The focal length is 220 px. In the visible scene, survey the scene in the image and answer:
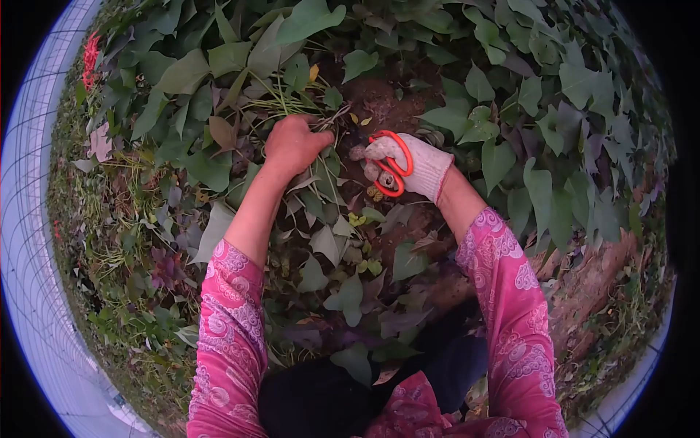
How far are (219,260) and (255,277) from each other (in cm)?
5.1

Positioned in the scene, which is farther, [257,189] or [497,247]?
[257,189]

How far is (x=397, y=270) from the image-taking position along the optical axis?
329mm

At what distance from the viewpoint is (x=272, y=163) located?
26.4cm

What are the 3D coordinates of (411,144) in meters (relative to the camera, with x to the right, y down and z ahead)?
(0.088, -0.093, 0.265)

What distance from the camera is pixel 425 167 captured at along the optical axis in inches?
10.35

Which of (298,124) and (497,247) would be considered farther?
(298,124)

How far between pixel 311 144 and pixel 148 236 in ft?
2.094

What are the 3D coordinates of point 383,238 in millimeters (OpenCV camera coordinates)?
(79, 40, 417)

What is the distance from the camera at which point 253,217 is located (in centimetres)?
25.2

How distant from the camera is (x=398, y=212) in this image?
364mm

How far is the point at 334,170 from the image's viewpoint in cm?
32.3

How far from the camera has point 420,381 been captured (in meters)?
0.317

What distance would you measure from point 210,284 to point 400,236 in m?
0.329

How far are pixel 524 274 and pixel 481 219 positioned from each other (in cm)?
8.7

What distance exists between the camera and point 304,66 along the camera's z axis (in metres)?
0.224

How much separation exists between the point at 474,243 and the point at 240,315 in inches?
11.40

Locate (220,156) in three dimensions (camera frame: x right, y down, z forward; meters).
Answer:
(-0.180, -0.090, 0.289)

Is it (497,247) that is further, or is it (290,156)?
(290,156)

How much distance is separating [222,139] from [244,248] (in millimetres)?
147

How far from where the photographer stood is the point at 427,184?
0.276m
